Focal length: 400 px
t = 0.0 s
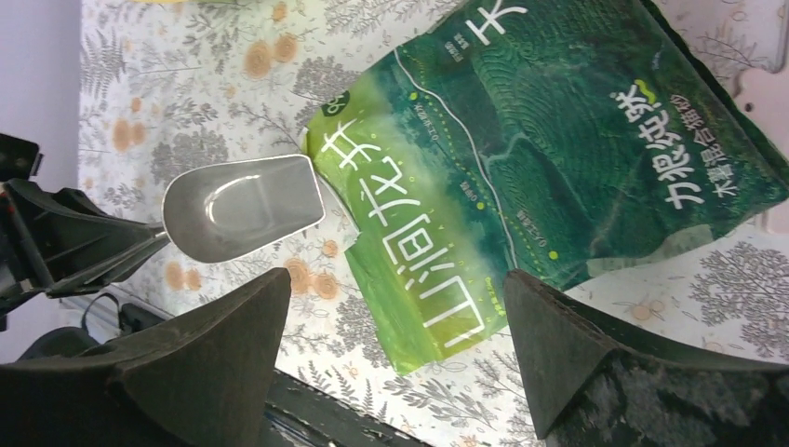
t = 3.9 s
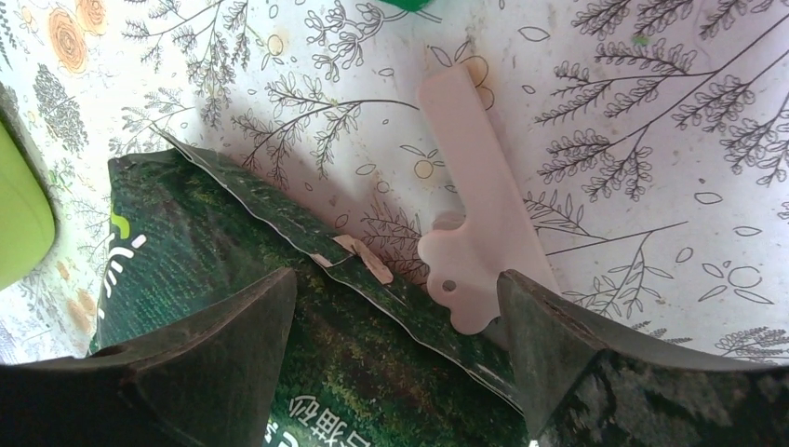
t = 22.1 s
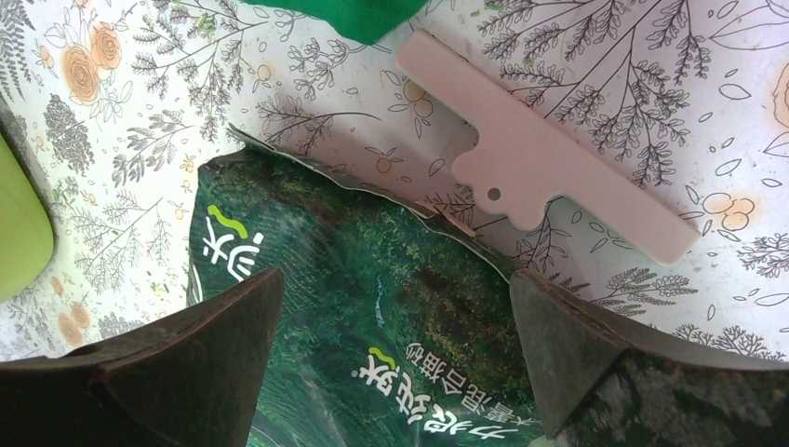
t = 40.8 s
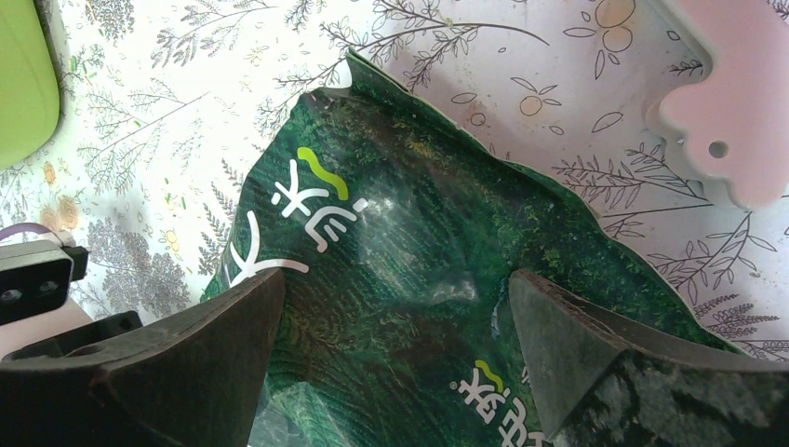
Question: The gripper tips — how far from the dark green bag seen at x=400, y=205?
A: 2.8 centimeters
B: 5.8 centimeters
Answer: A

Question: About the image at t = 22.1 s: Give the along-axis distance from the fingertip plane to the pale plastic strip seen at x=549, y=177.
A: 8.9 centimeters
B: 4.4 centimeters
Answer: B

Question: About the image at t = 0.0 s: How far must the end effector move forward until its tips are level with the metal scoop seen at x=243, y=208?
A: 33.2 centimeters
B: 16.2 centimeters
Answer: B

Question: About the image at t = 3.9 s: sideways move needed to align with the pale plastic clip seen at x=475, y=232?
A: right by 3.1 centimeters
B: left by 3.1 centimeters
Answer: A

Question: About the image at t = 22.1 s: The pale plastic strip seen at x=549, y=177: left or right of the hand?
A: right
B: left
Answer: A

